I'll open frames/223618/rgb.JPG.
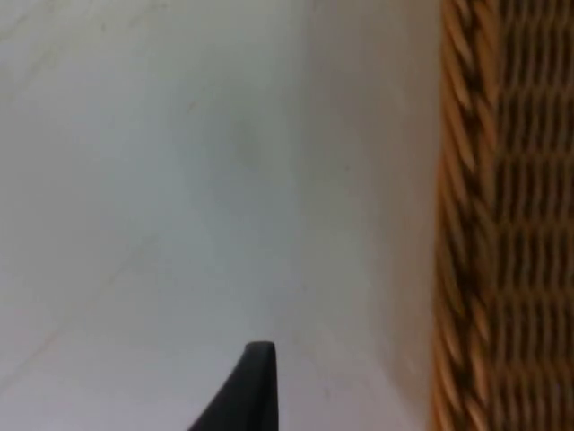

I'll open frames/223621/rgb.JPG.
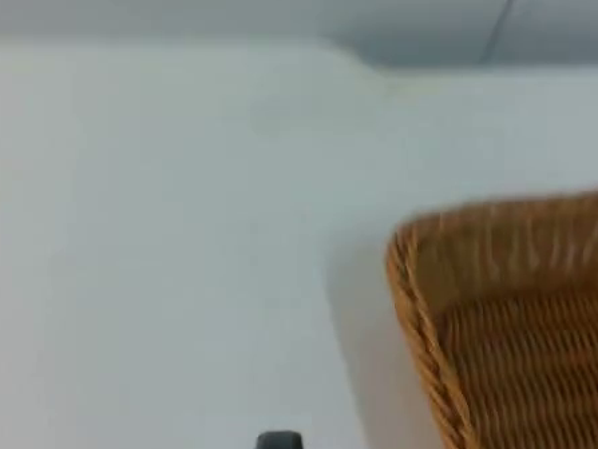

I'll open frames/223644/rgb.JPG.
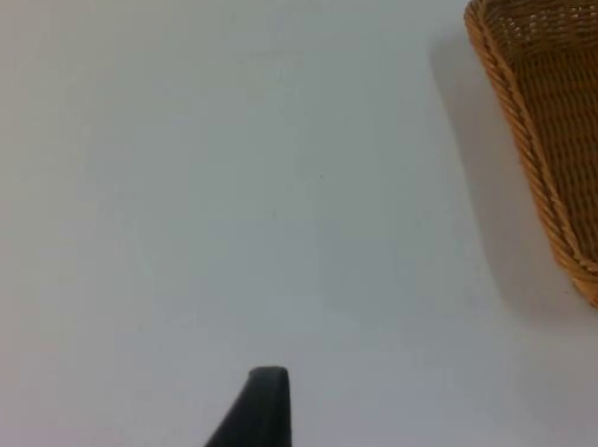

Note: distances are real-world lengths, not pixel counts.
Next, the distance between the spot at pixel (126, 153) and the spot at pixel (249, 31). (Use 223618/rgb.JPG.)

2.6 in.

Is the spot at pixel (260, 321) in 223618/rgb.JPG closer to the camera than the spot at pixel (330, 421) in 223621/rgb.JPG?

Yes.

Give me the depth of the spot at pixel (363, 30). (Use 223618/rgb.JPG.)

8.6 in.

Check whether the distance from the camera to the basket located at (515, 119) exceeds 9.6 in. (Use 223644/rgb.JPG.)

Yes.

